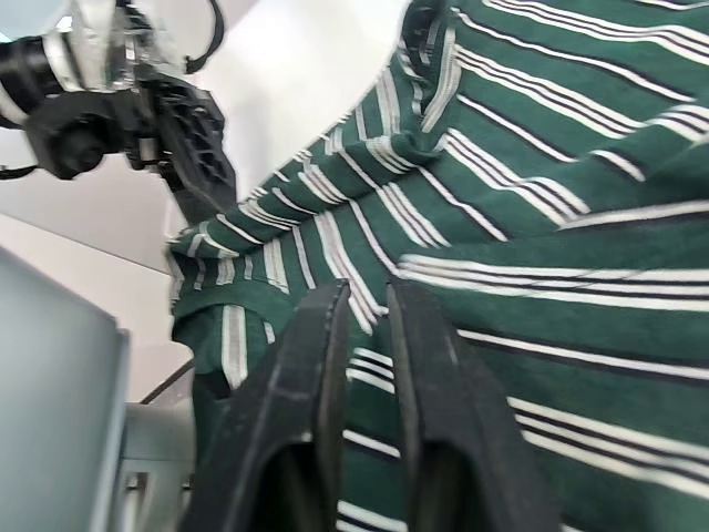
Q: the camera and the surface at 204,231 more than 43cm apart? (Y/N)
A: N
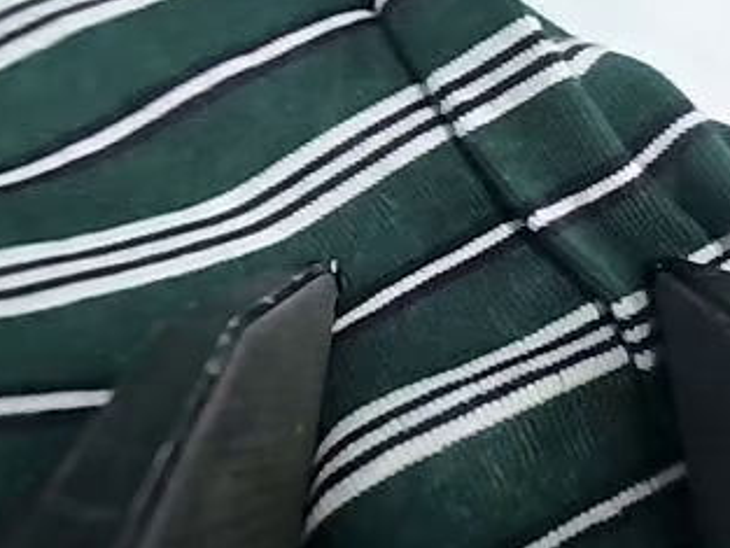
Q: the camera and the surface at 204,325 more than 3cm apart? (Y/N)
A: Y
